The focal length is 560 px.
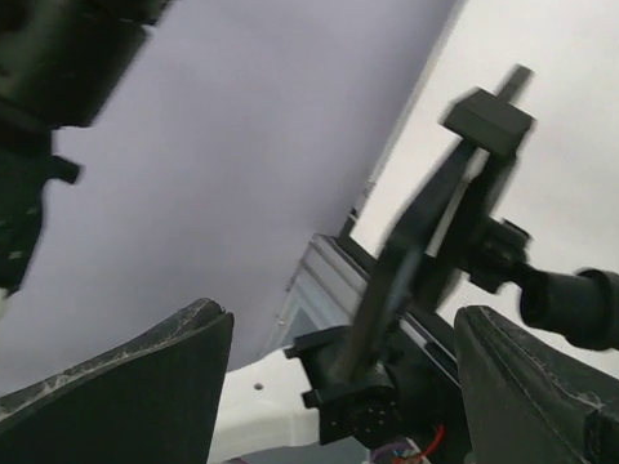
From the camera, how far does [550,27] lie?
50.7 centimetres

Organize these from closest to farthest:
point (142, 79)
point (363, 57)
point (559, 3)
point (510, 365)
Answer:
point (510, 365)
point (559, 3)
point (142, 79)
point (363, 57)

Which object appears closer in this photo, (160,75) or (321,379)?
(321,379)

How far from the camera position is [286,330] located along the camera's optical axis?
74.5 cm

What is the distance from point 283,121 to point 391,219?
0.558ft

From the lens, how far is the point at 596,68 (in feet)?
1.499

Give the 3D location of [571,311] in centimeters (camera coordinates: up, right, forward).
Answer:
(-2.5, 8.2, 16.8)

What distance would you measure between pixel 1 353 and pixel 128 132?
11.12 inches

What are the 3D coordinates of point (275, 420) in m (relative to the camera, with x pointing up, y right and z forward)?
(-0.140, -0.025, 0.411)

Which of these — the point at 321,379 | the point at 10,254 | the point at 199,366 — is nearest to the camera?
the point at 199,366

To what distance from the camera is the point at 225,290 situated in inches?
28.30

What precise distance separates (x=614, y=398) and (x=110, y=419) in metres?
0.071

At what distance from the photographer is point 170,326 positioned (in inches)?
4.68

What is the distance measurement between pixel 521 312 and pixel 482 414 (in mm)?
69

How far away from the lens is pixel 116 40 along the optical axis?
0.732ft

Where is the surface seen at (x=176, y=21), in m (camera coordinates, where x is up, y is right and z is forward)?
(0.207, -0.130, 0.561)

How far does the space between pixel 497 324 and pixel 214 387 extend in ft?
0.223

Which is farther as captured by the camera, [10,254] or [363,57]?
[363,57]

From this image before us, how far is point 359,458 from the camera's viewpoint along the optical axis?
0.574 m

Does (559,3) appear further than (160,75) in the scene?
No

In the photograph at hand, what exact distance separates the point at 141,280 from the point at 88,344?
99 millimetres

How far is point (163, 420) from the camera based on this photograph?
9.8 centimetres

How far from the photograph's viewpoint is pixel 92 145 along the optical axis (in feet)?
1.891
